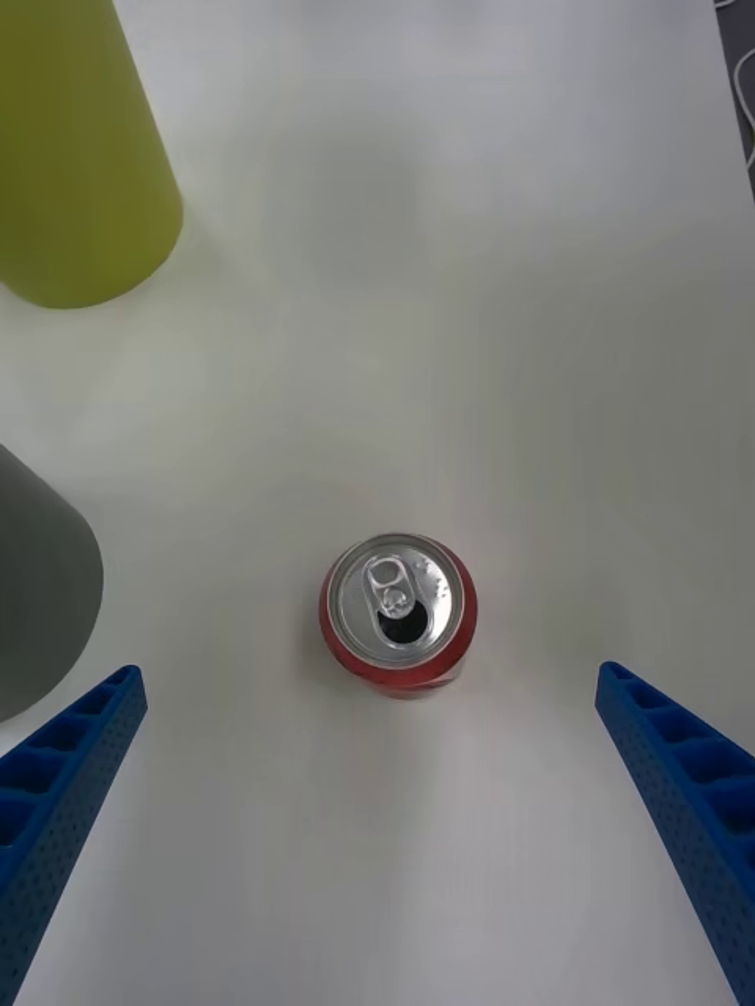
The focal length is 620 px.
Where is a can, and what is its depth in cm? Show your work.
Position in the image: (400, 616)
Opposite edges: (322, 585), (471, 640)
Apparent size = sqrt((471 - 322)**2 + (640 - 585)**2) = 159 px
True size ~ 6.4 cm
Depth = focal length * true size / apparent size = 620 * 6.4 / 159 = 25.0 cm
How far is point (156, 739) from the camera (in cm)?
35.3
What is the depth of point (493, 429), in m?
0.407
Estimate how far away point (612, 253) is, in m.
0.451
